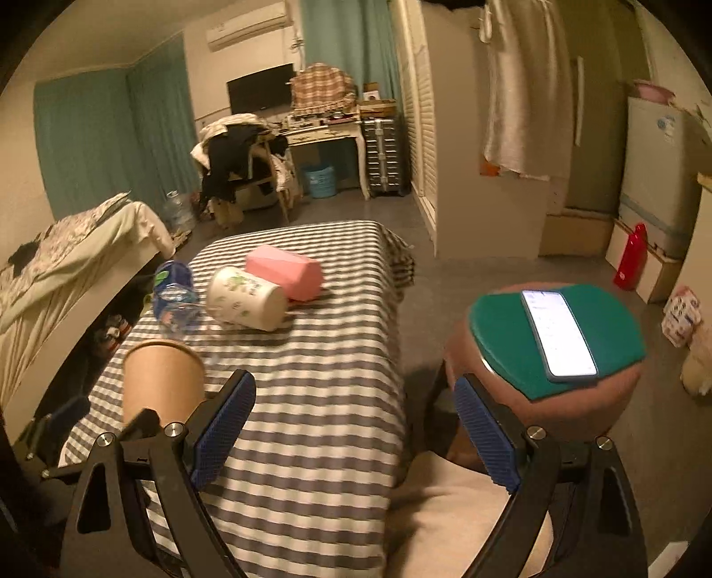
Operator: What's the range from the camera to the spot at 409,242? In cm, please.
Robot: ~153.7 cm
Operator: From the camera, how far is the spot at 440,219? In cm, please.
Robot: ~120.4 cm
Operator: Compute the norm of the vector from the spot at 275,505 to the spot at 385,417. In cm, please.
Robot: ~11.2 cm
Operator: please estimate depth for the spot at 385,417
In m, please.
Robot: ~0.206 m
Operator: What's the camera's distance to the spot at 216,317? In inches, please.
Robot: ~11.4 in
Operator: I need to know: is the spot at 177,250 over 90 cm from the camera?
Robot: Yes
